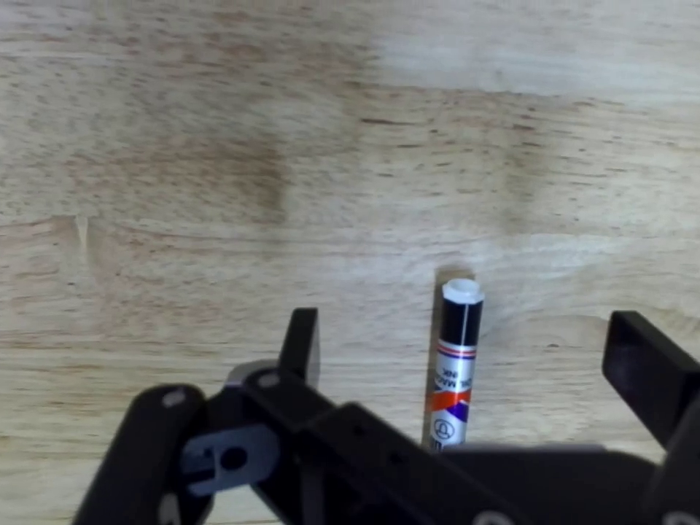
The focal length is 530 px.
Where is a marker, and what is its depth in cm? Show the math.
Location: (461, 312)
Edges: (437, 363), (473, 366)
Size in pixels = √((473 - 437)² + (366 - 363)²) = 36 px
Actual size ≈ 1.4 cm
Distance from the camera = focal length × actual size / size in pixels = 530 × 1.4 / 36 = 20.6 cm
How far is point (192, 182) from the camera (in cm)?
19.0
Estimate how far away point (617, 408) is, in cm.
24.7
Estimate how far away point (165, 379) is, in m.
0.219
